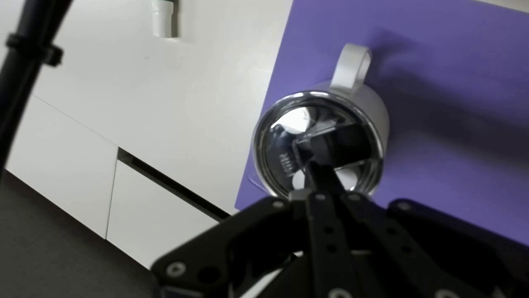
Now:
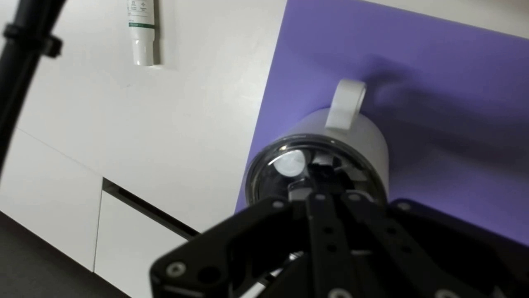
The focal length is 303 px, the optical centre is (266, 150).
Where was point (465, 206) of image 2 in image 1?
[461, 175]
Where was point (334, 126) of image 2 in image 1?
[339, 85]
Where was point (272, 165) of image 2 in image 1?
[279, 122]
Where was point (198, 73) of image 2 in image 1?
[213, 46]
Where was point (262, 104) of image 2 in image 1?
[272, 76]
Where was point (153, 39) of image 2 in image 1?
[172, 12]
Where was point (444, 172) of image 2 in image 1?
[441, 142]
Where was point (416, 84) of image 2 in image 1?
[419, 57]
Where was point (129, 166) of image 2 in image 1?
[144, 136]
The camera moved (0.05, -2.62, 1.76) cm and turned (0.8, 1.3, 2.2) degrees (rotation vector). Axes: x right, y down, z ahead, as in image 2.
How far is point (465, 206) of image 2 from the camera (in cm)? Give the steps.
Same point in image 1: (461, 175)
Lens distortion: small
With the camera's turn undone = (461, 175) rotated by (-0.8, -1.3, -2.2) degrees = (452, 172)
Shift in y = 172 - 206 = -34 px
Pixels from centre = 172 - 150 = 22 px
Depth = (focal length · move down - pixels from centre · move ahead) / shift = (303 · (-2.62) - 22 · 1.76) / (-34) = (-793.86 - 38.72) / (-34) = -832.58 / (-34) = 24.5 cm
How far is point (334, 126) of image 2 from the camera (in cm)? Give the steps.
Same point in image 1: (339, 85)
Lens distortion: small
With the camera's turn undone = (339, 85) rotated by (-0.8, -1.3, -2.2) degrees = (329, 87)
Shift in y = 87 - 126 = -39 px
Pixels from centre = 87 - 150 = -63 px
Depth = (focal length · move down - pixels from centre · move ahead) / shift = (303 · (-2.62) - (-63) · 1.76) / (-39) = (-793.86 - (-110.88)) / (-39) = -682.98 / (-39) = 17.5 cm
